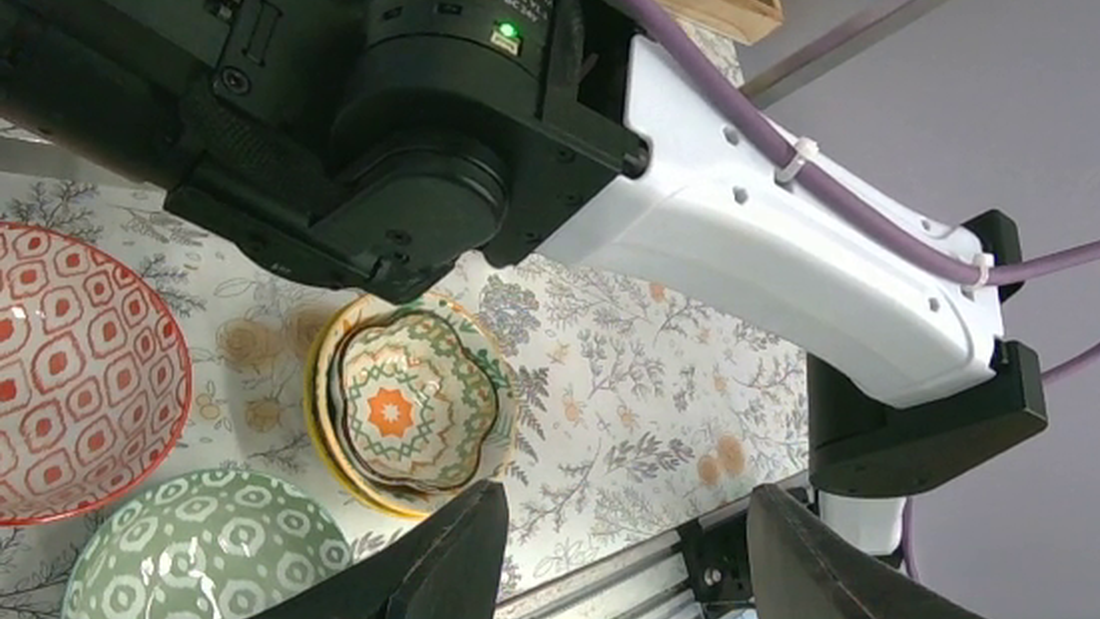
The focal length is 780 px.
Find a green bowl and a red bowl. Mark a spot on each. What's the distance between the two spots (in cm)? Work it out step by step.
Green bowl: pixel (214, 544), depth ≈ 35.8 cm
Red bowl: pixel (94, 360), depth ≈ 33.9 cm
Offset in the image plane ≈ 9.5 cm
Depth offset = 35.8 − 33.9 = 1.9 cm
Straight-line distance = √(offset in the image plane² + depth offset²) = √(9.5² + 1.9²) = 9.7 cm
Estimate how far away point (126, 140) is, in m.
0.199
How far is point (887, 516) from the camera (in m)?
0.515
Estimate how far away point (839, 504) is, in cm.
50.5
